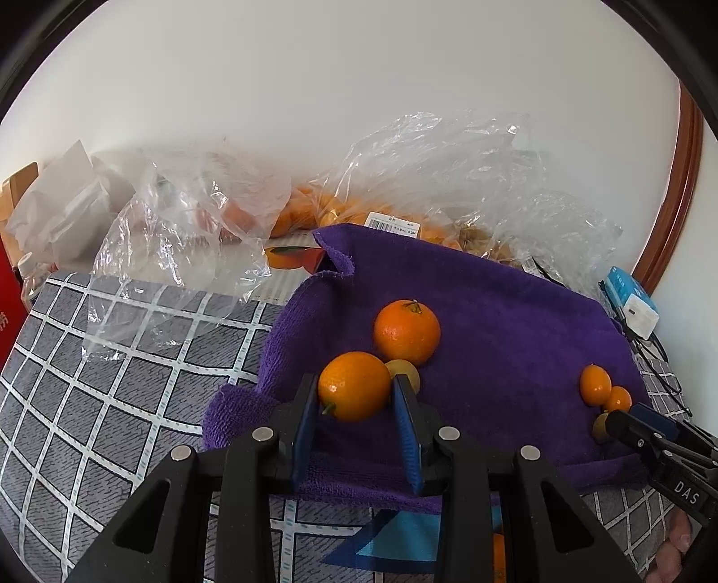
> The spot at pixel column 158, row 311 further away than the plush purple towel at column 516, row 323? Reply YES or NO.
NO
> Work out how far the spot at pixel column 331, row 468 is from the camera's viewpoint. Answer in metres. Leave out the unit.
0.09
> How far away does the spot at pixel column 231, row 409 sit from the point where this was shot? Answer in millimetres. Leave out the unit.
92
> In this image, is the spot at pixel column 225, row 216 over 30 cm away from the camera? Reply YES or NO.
NO
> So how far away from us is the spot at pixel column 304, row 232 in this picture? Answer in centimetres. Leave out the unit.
30
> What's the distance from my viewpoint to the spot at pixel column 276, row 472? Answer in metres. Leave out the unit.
0.06
